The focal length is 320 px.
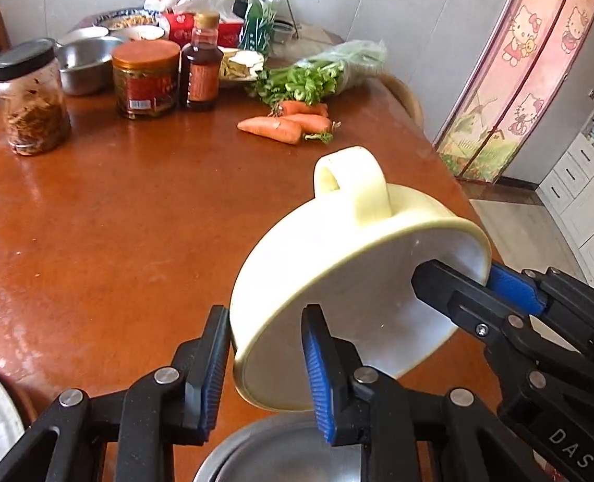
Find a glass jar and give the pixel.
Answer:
[32, 97]

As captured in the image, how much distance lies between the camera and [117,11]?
0.56 m

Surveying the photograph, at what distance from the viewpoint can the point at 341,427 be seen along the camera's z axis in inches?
2.55

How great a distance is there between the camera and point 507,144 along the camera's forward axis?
184.4cm

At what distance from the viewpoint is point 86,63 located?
41.0 cm

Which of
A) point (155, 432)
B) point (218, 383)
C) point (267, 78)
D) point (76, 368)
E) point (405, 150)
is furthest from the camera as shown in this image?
point (405, 150)

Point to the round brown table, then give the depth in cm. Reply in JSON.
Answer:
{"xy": [89, 233], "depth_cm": 27.0}

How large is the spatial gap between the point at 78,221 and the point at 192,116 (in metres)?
0.23

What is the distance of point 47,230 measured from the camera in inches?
10.05

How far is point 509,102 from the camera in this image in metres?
1.53

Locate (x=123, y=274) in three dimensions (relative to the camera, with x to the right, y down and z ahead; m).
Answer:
(-0.155, 0.032, 0.258)

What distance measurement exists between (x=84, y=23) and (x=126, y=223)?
0.82 m

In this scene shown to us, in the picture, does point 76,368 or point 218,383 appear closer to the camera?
point 218,383

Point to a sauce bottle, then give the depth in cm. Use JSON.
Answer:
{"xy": [201, 63], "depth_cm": 37.4}

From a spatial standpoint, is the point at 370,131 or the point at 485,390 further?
the point at 370,131

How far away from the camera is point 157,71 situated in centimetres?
35.0

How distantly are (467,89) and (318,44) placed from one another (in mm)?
1083

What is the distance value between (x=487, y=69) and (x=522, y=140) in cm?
83.9

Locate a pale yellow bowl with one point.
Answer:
[339, 263]

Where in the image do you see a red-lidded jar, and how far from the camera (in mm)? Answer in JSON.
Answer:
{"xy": [146, 78], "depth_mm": 351}

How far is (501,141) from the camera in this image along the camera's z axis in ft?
5.96

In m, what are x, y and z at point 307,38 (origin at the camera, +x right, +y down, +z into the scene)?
(0.043, -0.592, 0.806)
